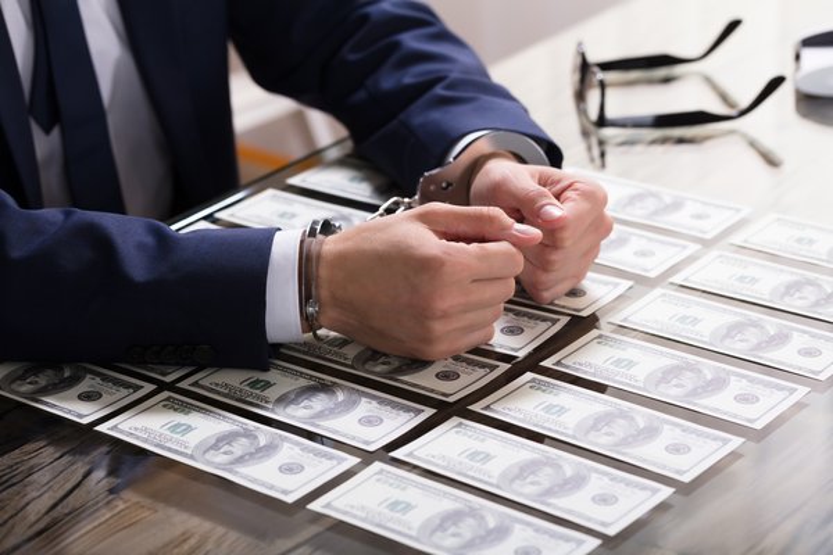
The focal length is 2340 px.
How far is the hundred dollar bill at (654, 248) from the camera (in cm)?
169.0
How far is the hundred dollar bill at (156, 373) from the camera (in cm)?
155.5
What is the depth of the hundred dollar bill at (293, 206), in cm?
178.9
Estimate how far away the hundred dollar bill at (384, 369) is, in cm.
153.5
